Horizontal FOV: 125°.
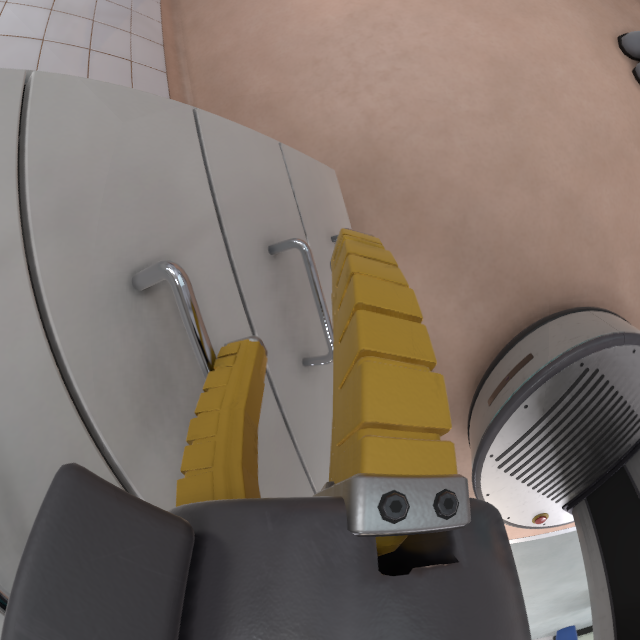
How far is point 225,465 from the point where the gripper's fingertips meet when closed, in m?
0.077

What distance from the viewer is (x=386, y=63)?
1.686 feet

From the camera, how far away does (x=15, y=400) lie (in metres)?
0.070

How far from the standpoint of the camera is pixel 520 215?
0.533 metres

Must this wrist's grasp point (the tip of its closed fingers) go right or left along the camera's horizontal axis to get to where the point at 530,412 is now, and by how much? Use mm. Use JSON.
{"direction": "right", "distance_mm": 386}

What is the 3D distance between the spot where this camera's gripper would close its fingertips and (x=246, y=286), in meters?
0.119

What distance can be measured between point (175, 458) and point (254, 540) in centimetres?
14.3

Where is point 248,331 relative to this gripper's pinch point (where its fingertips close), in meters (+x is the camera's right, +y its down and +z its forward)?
(-0.060, 0.001, 0.087)

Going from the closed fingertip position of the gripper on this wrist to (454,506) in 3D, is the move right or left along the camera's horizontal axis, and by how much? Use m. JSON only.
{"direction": "right", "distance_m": 0.017}

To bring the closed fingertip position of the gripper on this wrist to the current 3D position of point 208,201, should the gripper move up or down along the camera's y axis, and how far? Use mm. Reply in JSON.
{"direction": "up", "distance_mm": 100}

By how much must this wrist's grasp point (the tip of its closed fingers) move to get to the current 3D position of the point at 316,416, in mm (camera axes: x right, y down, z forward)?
(-6, 98, 167)

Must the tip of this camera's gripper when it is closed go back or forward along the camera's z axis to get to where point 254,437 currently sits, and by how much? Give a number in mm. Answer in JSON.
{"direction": "back", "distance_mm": 37}

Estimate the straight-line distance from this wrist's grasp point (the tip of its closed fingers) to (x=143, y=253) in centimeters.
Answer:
11.6

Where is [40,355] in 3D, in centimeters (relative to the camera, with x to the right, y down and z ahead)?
(-12.1, 1.5, 8.5)

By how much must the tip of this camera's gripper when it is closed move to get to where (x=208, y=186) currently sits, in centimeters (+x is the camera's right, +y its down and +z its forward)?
(-9.1, -11.4, 6.3)

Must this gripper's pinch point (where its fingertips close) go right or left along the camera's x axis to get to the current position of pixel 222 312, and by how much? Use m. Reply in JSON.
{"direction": "left", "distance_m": 0.073}

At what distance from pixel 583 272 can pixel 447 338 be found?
40.7 cm

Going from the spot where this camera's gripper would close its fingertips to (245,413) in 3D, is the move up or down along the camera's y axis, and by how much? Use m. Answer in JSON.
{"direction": "down", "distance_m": 0.028}

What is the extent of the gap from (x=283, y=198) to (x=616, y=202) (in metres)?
0.794

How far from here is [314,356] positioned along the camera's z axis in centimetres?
29.9
